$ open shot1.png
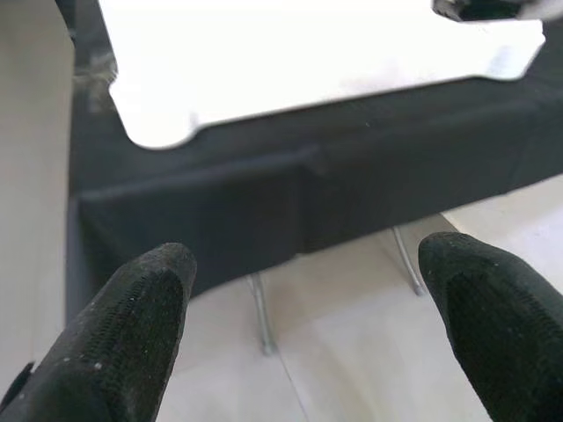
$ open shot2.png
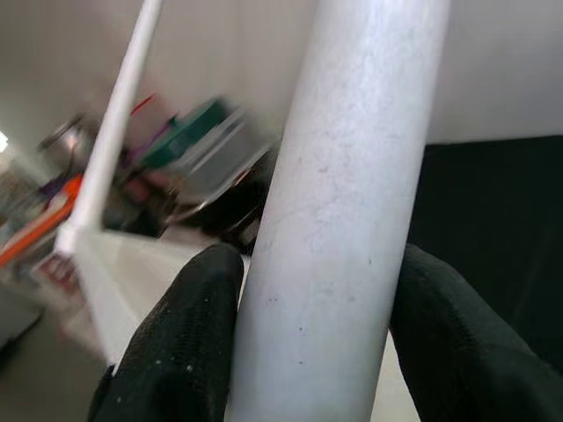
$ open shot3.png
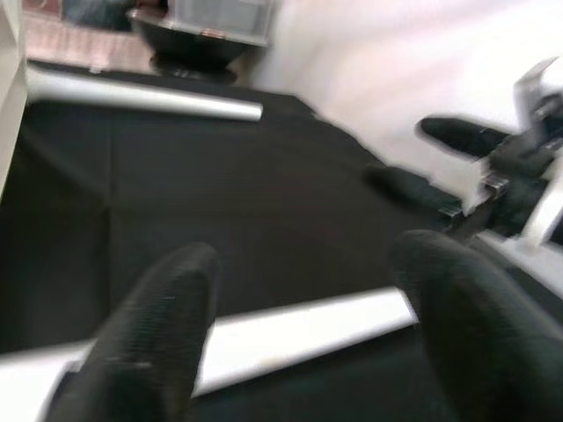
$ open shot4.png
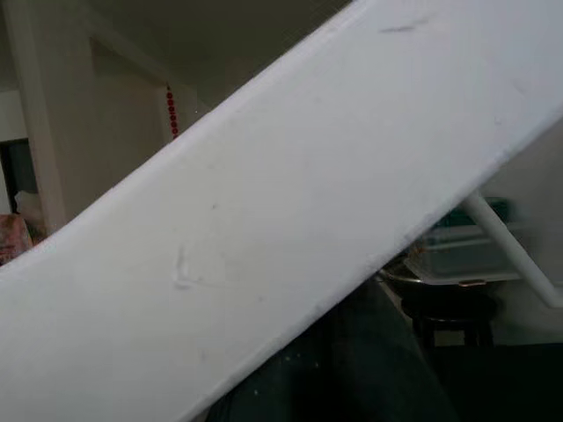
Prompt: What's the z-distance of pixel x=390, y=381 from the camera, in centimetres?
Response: 7.4 centimetres

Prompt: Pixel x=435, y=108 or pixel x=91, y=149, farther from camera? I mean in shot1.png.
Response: Pixel x=435, y=108

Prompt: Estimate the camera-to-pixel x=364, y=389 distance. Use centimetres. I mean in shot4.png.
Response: 7.3 centimetres

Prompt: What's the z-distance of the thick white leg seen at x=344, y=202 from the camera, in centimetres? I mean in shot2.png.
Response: 7.4 centimetres

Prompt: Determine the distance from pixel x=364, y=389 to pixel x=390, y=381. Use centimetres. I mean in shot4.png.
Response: 0.6 centimetres

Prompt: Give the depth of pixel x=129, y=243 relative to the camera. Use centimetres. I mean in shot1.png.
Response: 25.2 centimetres

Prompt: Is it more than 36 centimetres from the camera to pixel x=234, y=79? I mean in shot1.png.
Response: No

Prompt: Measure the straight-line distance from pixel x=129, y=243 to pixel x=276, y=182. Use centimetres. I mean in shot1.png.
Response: 11.3 centimetres

